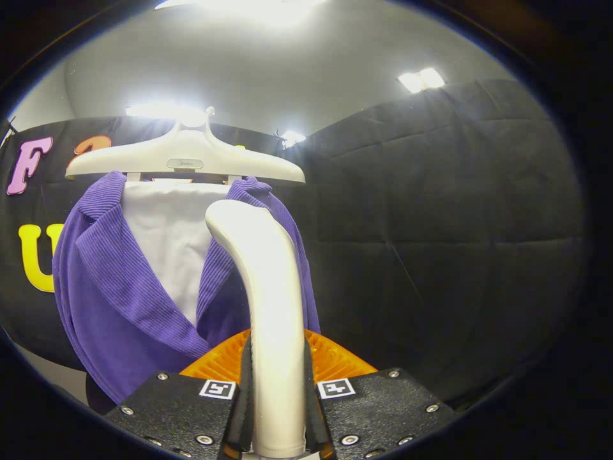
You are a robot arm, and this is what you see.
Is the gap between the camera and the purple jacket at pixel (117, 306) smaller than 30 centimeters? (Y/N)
Y
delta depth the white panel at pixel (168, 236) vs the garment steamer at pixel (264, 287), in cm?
Measured from the camera, the white panel at pixel (168, 236) sits behind the garment steamer at pixel (264, 287) by 8.2 centimeters.
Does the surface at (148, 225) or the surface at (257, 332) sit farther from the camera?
Of the surface at (148, 225) and the surface at (257, 332), the one farther from the camera is the surface at (148, 225).
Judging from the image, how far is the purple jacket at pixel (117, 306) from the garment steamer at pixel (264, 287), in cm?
The actual distance between the purple jacket at pixel (117, 306) and the garment steamer at pixel (264, 287) is close to 15.9 centimeters.
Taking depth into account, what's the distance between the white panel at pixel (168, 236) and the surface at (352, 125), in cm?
The Euclidean distance from the white panel at pixel (168, 236) to the surface at (352, 125) measures 79.3 centimeters.
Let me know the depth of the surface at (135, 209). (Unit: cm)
Measured from the camera, the surface at (135, 209) is 17.6 centimeters away.
